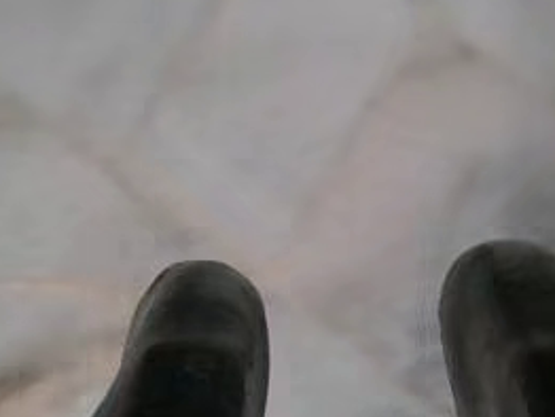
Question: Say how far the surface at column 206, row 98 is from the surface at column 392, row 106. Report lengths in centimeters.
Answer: ~14.5 cm

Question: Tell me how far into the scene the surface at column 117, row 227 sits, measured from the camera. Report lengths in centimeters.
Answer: ~65.8 cm

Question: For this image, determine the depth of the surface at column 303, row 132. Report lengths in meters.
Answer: ~0.671 m

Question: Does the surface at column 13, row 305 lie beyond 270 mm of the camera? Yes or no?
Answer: yes

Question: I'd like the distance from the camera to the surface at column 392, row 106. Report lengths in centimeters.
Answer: ~67.5 cm

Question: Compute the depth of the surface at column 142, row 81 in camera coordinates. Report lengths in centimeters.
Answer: ~67.9 cm

